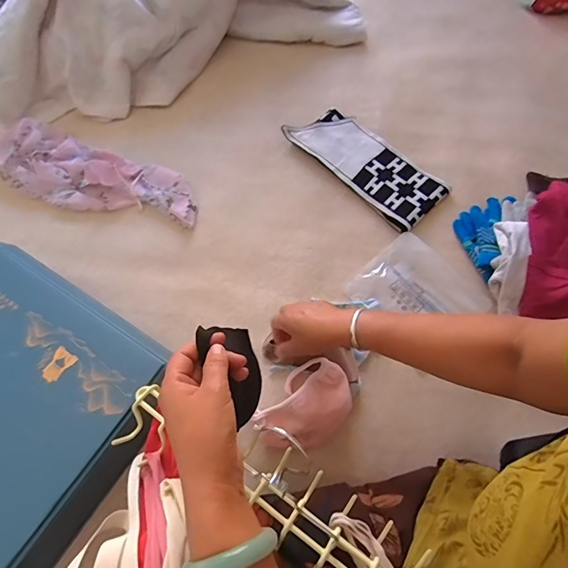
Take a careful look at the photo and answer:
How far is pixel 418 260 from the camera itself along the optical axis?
2.162 ft

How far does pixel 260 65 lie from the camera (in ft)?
2.739

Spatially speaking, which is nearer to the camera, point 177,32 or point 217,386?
point 217,386

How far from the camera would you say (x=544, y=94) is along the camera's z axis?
2.724 feet

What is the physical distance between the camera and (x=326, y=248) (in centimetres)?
68.5

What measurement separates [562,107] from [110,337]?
37.88 inches

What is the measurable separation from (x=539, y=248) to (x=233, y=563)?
1.980 ft

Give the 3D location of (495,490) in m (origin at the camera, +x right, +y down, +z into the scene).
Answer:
(0.141, 0.138, 0.267)

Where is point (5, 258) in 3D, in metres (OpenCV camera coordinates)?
(-0.383, -0.035, 0.549)

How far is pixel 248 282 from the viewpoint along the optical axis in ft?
2.149

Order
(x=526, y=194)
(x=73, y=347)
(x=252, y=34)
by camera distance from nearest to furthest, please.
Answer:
(x=73, y=347) → (x=526, y=194) → (x=252, y=34)

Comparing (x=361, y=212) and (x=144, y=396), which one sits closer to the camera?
(x=144, y=396)

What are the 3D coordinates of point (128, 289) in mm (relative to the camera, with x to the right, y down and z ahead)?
(-252, 10, 649)

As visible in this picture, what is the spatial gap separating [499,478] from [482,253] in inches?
17.99

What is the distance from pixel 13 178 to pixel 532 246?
0.907 m

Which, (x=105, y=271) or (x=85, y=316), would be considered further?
(x=105, y=271)

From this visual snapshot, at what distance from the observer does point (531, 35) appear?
0.857m

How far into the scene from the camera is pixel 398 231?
0.685 meters

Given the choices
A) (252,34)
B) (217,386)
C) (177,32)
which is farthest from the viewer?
(252,34)

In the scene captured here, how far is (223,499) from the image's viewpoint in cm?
27.2

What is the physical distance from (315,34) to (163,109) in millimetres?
399

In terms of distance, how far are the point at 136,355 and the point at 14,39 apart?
0.713m

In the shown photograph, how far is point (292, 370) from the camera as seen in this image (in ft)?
1.887
